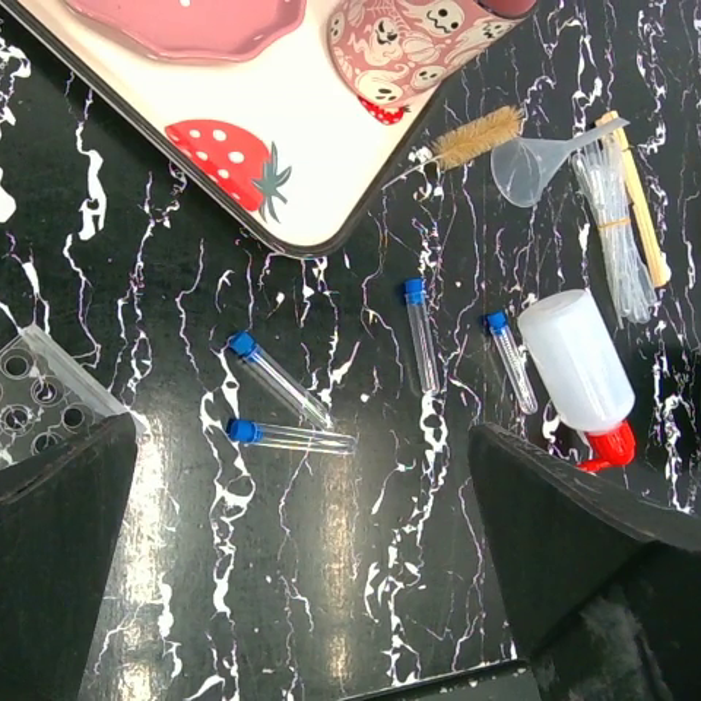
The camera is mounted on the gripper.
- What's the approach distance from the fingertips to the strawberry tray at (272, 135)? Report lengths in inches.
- 10.6 in forward.
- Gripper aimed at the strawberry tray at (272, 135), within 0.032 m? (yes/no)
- No
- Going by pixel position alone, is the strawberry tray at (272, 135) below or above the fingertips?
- Above.
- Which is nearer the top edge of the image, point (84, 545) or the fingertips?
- The fingertips.
